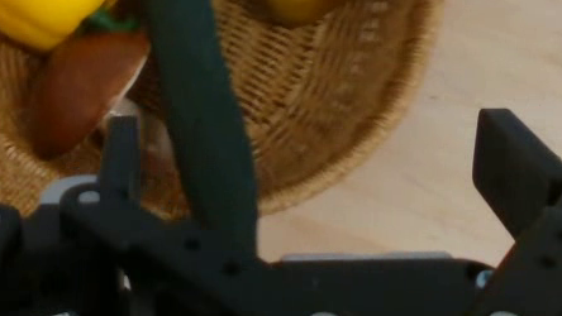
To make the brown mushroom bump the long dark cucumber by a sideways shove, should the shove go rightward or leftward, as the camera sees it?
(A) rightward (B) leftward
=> A
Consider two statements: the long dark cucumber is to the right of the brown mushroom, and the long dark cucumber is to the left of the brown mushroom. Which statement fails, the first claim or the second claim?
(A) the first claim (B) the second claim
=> B
